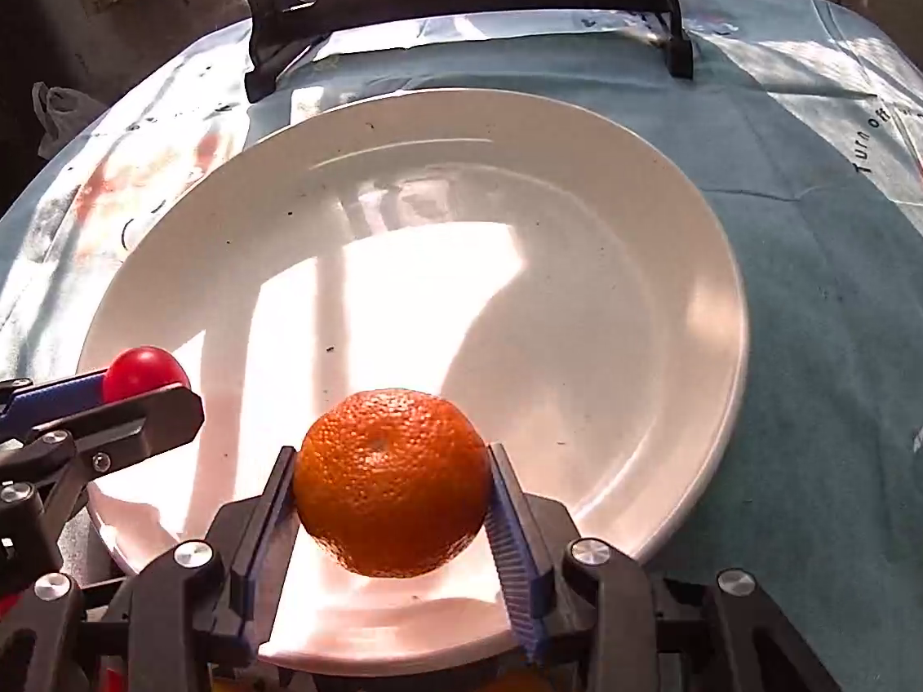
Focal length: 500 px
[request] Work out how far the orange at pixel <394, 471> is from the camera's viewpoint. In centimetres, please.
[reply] I'd estimate 10.0 cm.
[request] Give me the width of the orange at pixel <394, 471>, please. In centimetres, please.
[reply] Maybe 4.3 cm.
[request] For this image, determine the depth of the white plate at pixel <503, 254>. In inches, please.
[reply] Estimated at 7.9 in.
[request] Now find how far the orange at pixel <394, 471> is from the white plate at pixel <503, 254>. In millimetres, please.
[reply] Straight line: 125 mm.
